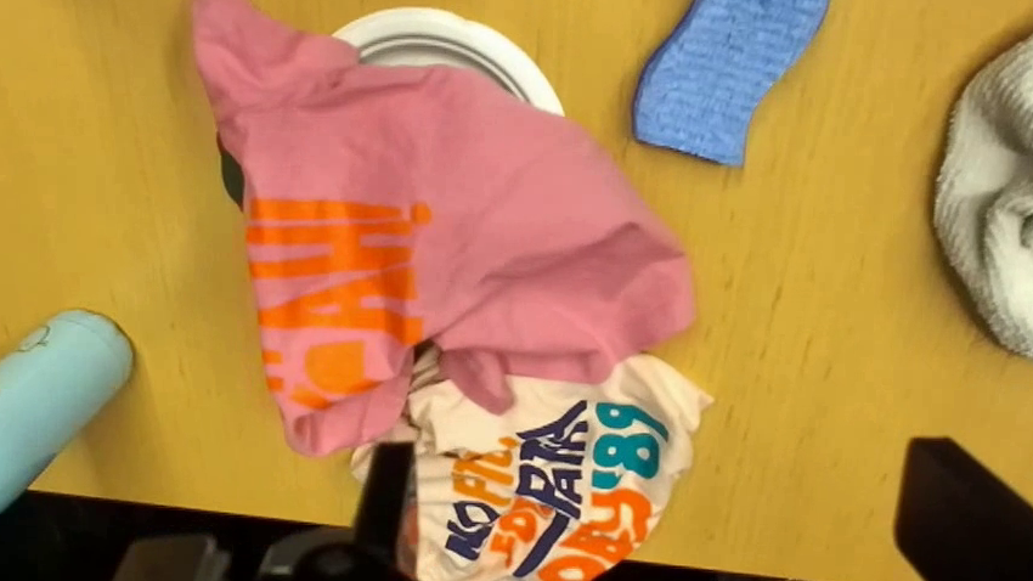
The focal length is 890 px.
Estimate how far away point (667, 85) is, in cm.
46.8
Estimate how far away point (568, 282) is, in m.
0.51
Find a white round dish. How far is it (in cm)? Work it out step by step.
Pixel: (504, 55)
Opposite edges: (350, 21), (543, 74)
Size in pixels = √((543 - 350)² + (74 - 21)²) = 200 px
Real size ≈ 11.4 cm
Depth = focal length × real size / size in pixels = 890 × 11.4 / 200 = 50.7 cm
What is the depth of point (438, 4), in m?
0.49
